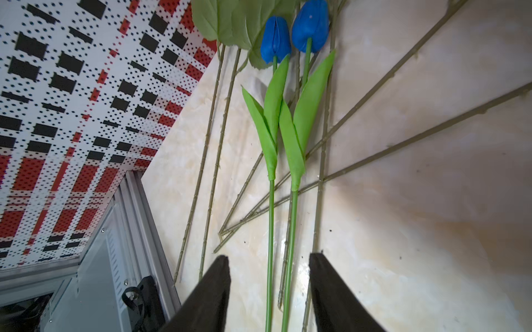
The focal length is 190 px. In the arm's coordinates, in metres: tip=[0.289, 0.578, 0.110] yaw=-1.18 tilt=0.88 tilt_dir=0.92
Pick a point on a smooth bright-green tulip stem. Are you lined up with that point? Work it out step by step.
Smooth bright-green tulip stem: pixel (309, 40)
Where the gripper would land, going straight down: (320, 247)
Error right in the picture: about 0.015 m, ignoring height (the point only appears left of the landing spot because of the viewpoint)
Error up in the picture: about 0.168 m
Picture right, in the arm's axes = (cos(yaw), sin(yaw)) = (cos(-1.18), sin(-1.18)) = (0.381, -0.925)
Picture up, in the arm's axes = (-sin(yaw), cos(yaw)) = (0.925, 0.381)
Move = error right * picture right + error up * picture up = 0.015 * (0.381, -0.925) + 0.168 * (0.925, 0.381) = (0.161, 0.050) m
New position = tip + move = (0.289, 0.578) + (0.161, 0.050) = (0.450, 0.628) m
Distance to move = sqrt(0.161^2 + 0.050^2) = 0.169 m
Lined up (within 0.02 m)? 0.169 >= 0.02, so no
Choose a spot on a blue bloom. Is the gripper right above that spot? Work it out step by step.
Blue bloom: pixel (311, 23)
Where the gripper would land, going straight down: (320, 247)
Error right in the picture: about 0.020 m, ignoring height (the point only appears left of the landing spot because of the viewpoint)
Error up in the picture: about 0.177 m
Picture right, in the arm's axes = (cos(yaw), sin(yaw)) = (cos(-1.18), sin(-1.18)) = (0.381, -0.925)
Picture up, in the arm's axes = (-sin(yaw), cos(yaw)) = (0.925, 0.381)
Move = error right * picture right + error up * picture up = 0.020 * (0.381, -0.925) + 0.177 * (0.925, 0.381) = (0.171, 0.049) m
New position = tip + move = (0.289, 0.578) + (0.171, 0.049) = (0.460, 0.627) m
Distance to move = sqrt(0.171^2 + 0.049^2) = 0.178 m
Lined up (within 0.02 m)? 0.178 >= 0.02, so no
